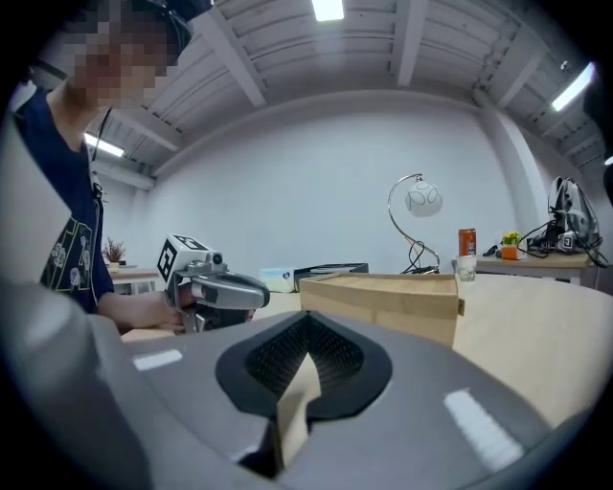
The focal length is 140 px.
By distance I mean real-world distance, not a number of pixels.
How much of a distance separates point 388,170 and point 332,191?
476mm

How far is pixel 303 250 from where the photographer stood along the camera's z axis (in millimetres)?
1002

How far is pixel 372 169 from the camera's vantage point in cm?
95.7

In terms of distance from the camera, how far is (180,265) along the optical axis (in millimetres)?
173

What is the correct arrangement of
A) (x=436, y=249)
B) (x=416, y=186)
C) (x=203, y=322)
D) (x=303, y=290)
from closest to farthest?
(x=203, y=322) → (x=303, y=290) → (x=416, y=186) → (x=436, y=249)

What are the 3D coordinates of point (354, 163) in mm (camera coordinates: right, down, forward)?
(348, -593, 965)

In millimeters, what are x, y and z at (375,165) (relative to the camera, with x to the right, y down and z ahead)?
(512, -589, 955)

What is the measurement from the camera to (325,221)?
988 mm

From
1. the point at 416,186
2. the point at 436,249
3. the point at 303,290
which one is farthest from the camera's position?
the point at 436,249

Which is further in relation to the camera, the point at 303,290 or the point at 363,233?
the point at 363,233

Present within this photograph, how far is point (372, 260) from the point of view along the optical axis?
951mm

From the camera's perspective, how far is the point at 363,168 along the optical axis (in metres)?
0.961

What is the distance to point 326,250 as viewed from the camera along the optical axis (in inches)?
38.76

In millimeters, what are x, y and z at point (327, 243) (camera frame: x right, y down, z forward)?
(132, 4, 984)

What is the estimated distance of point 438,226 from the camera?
91.8cm

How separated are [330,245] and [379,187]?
1.844 ft

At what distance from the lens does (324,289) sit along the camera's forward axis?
0.711ft

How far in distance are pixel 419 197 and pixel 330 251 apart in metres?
0.653

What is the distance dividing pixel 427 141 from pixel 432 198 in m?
1.214

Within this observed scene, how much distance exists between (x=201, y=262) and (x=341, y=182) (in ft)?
3.257

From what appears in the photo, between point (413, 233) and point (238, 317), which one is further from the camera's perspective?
point (413, 233)

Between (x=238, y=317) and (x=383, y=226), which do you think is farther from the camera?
(x=383, y=226)

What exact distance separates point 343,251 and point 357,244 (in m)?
0.110
